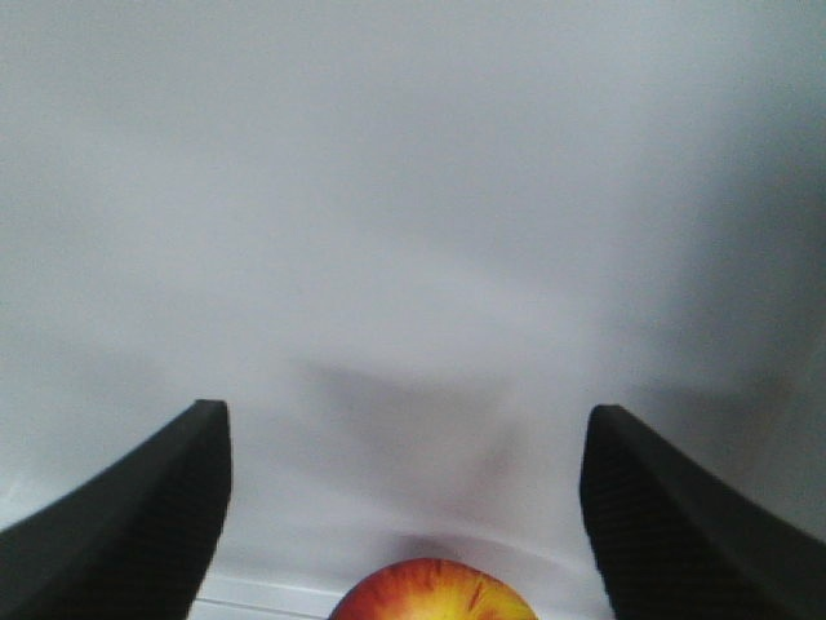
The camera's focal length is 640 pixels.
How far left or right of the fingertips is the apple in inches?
right: 0.2
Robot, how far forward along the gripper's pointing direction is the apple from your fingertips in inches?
1.6
